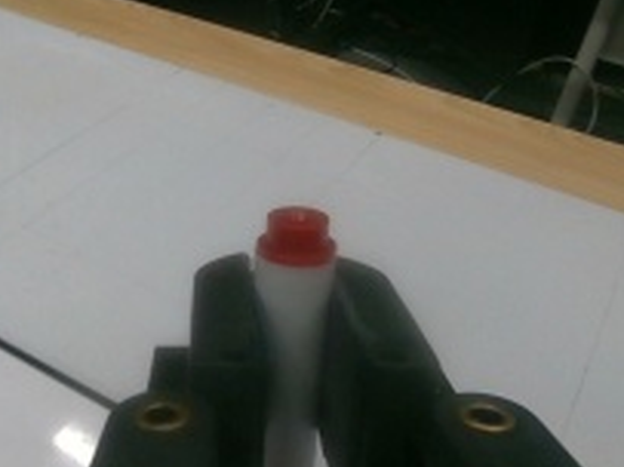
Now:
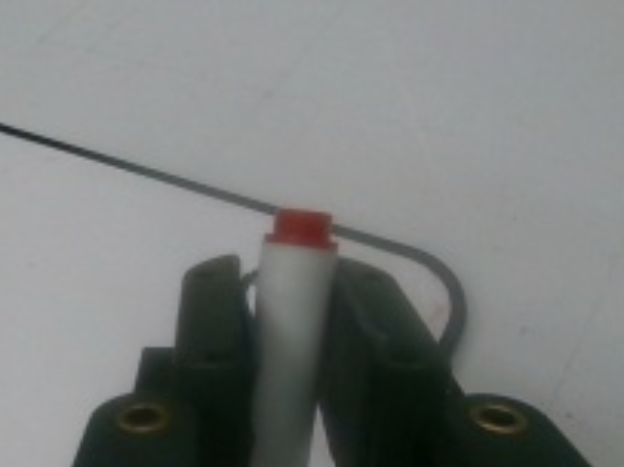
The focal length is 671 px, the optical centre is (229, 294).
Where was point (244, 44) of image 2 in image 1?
[183, 260]
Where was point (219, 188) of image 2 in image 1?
hidden
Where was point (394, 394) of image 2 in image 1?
on the gripper
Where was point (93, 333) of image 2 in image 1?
out of view
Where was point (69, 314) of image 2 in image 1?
out of view
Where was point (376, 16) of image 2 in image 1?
hidden
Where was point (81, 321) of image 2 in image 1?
out of view
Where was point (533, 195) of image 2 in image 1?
out of view
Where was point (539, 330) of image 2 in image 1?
out of view
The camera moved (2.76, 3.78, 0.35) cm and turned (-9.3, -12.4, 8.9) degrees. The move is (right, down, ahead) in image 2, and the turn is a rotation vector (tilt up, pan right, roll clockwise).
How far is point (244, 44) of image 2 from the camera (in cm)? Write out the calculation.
Match in image 1: (183, 260)
Lens distortion: small
Corrected for the turn = (183, 260) rotated by (9.3, 12.4, -8.9) degrees = (316, 145)
Shift in y = 145 - 44 = 101 px
Pixels from centre = 145 - 294 = -149 px
Depth = (focal length × move down - pixels from centre × move ahead) / shift = (671 × 3.78 - (-149) × 0.35) / 101 = (2536.38 - (-52.15)) / 101 = 2588.53 / 101 = 25.6 cm
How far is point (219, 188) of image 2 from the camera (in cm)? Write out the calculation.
Match in image 1: hidden, so can't triangulate
Estimated depth ≈ 20.9 cm
